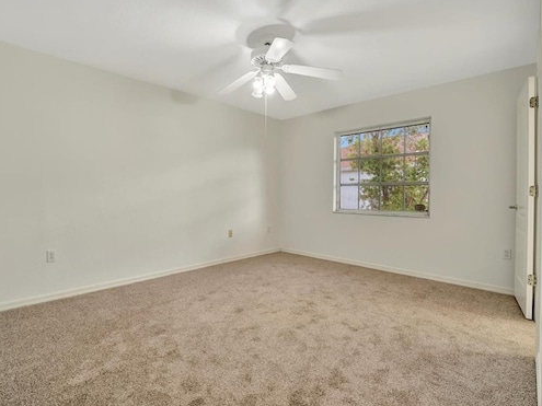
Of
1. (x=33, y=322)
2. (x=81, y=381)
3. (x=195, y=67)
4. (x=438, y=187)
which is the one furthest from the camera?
(x=438, y=187)

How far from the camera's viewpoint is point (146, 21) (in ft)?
6.99

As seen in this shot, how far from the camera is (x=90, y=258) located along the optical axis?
2.95 meters

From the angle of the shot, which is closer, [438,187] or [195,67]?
[195,67]

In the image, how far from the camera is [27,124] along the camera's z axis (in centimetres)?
250

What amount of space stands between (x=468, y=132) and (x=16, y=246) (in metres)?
4.82

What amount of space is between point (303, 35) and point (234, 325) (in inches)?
94.9

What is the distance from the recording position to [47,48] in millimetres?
2484

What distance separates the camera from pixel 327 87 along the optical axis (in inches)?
145

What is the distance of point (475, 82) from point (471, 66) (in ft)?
1.17

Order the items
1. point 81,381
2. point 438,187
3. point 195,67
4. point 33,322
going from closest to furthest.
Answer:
point 81,381, point 33,322, point 195,67, point 438,187

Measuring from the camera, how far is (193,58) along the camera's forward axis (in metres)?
2.78

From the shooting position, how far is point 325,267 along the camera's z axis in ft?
13.9

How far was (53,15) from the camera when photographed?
2008 mm

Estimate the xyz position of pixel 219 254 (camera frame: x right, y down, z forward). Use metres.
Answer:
(-0.78, 0.75, 4.30)

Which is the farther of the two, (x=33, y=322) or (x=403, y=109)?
(x=403, y=109)

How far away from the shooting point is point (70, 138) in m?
2.79

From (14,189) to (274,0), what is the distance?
8.86ft

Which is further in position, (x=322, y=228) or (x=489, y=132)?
(x=322, y=228)

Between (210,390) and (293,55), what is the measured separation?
273cm

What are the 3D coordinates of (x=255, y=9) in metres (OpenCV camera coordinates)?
(-0.12, -1.38, 2.04)

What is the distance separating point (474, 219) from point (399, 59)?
1974 millimetres

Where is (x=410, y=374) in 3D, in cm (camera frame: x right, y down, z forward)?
(78, 97, 180)
